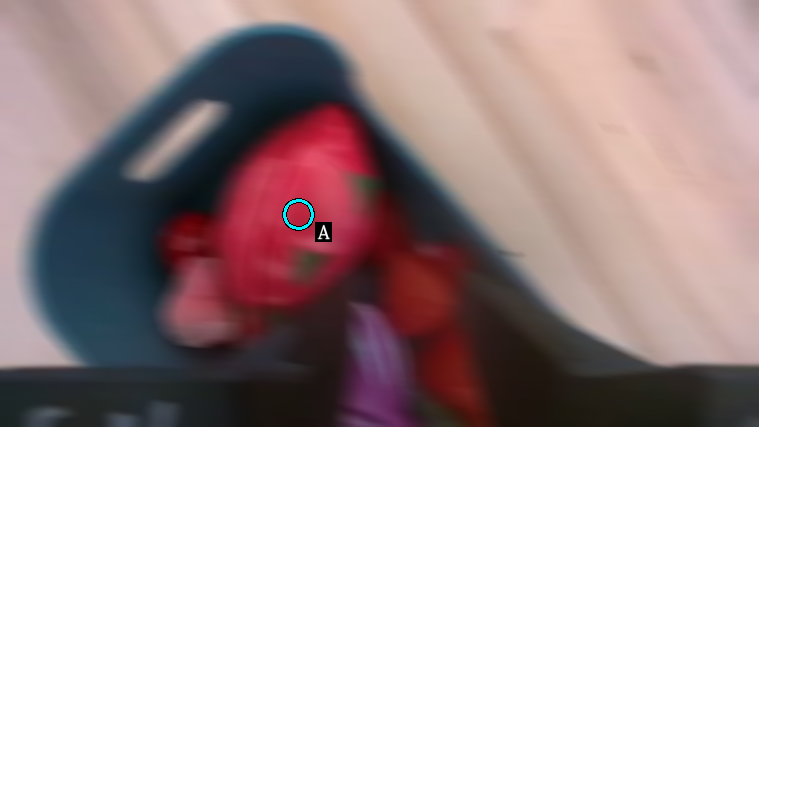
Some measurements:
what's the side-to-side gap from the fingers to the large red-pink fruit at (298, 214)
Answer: Left: 3.3 centimetres.
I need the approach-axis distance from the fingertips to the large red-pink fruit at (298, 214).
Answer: 0.7 centimetres.
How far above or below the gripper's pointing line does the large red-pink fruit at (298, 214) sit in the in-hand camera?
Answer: Up: 1.8 centimetres.
